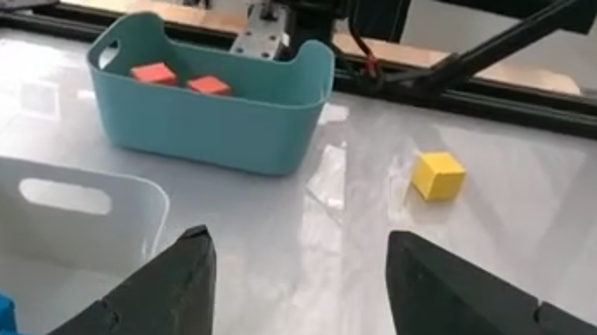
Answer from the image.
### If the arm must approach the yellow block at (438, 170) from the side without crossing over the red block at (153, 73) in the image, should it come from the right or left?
Right

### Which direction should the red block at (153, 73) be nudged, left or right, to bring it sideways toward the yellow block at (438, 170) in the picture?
Right

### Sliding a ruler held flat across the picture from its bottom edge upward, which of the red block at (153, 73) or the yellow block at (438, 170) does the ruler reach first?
The yellow block

